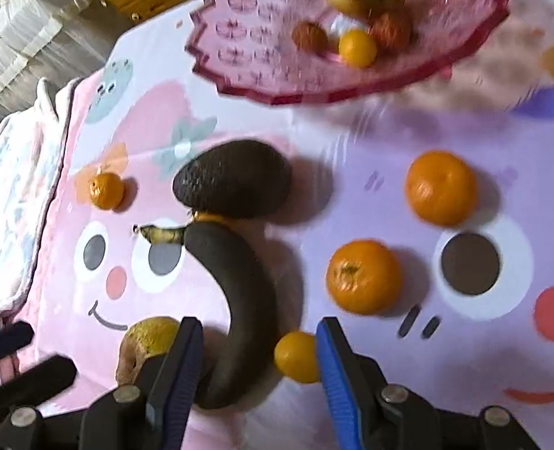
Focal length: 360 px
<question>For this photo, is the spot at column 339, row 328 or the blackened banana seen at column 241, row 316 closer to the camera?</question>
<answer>The spot at column 339, row 328, I think.</answer>
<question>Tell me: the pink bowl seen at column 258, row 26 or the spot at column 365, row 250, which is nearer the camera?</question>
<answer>The spot at column 365, row 250 is nearer the lens.</answer>
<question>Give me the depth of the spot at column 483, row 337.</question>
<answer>Somewhere near 17.6 cm.</answer>
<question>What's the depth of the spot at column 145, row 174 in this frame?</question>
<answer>I'd say 34.6 cm.</answer>
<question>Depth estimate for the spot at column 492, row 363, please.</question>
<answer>Roughly 16.9 cm from the viewpoint.</answer>
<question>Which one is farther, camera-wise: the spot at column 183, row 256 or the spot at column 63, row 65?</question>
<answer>The spot at column 63, row 65 is further.</answer>
